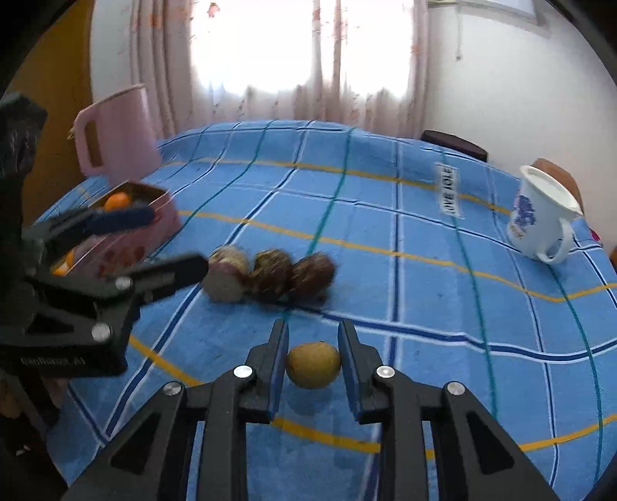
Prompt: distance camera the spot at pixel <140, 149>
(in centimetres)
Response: 35.5 centimeters.

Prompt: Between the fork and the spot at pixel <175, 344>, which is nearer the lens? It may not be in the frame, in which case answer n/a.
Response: n/a

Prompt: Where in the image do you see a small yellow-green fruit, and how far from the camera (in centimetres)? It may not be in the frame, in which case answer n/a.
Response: <312, 364>, 10.2 centimeters

